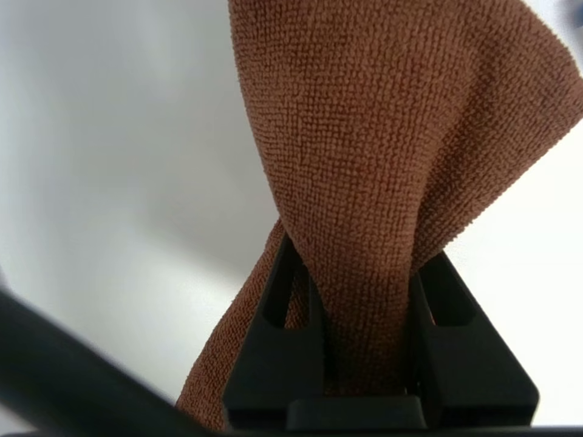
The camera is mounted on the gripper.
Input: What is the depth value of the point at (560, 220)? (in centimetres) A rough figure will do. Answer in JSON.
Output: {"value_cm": 19}
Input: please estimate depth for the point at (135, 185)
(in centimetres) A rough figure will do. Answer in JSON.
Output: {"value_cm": 24}
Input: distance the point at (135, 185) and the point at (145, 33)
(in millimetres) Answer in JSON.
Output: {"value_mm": 85}
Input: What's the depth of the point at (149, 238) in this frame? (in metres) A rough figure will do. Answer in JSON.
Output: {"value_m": 0.25}
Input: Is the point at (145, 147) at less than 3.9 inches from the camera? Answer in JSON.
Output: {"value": false}
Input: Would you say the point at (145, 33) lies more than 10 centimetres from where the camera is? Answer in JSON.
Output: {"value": true}
